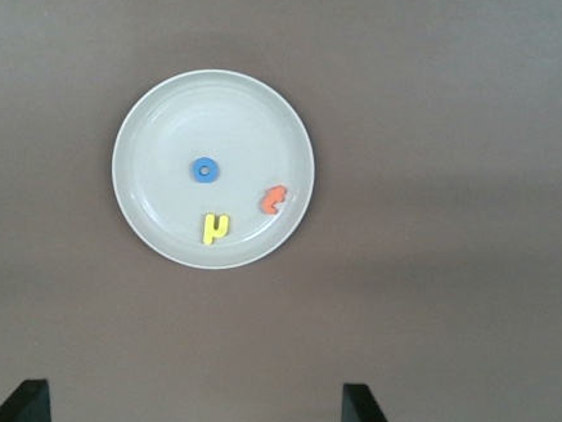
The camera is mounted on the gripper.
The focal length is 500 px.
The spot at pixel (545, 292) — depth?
about 57.1 cm

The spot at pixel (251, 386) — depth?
about 57.4 cm

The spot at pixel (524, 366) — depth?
about 59.2 cm

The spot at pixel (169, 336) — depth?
about 55.1 cm

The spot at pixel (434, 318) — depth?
about 56.9 cm

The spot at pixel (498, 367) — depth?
about 59.0 cm

